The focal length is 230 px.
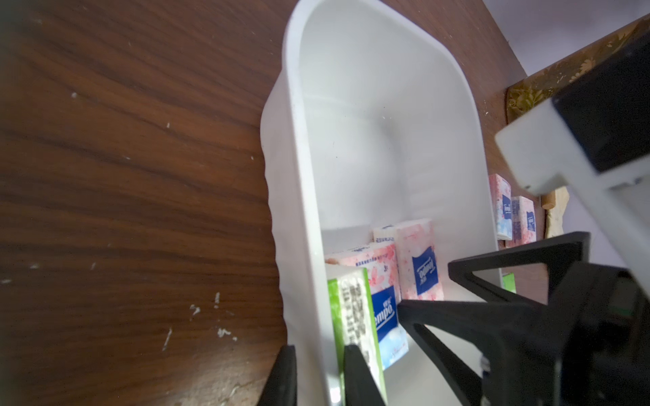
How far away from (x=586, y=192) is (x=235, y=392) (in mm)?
177

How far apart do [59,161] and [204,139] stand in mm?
54

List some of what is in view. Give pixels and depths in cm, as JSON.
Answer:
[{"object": "green packet", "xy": [351, 316], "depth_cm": 10.2}]

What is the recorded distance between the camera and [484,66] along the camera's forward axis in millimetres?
353

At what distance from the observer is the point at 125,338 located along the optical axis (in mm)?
98

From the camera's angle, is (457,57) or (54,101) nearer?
(54,101)

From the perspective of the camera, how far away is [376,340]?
0.369 feet

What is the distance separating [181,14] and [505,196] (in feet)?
1.157

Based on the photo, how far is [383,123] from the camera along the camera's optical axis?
0.667ft

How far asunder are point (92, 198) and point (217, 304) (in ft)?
0.226

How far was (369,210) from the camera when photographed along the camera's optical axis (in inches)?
7.42

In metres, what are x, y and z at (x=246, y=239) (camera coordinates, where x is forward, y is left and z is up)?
(0.130, 0.045, -0.011)

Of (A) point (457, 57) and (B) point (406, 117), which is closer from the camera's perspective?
(B) point (406, 117)

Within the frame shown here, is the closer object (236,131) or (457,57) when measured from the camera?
(236,131)

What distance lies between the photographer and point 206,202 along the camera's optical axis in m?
0.120

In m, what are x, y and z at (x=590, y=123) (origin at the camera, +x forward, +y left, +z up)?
(0.077, -0.090, 0.030)

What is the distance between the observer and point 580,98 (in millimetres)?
78

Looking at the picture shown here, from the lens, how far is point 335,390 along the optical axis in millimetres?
86
